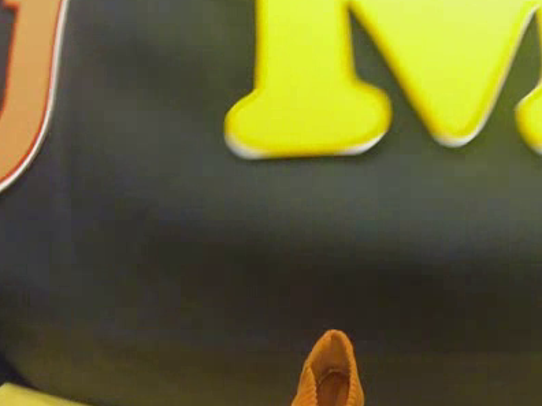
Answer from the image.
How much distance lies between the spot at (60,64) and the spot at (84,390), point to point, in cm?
44

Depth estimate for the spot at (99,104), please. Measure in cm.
36

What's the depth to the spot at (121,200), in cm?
37

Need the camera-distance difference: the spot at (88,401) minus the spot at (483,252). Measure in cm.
21

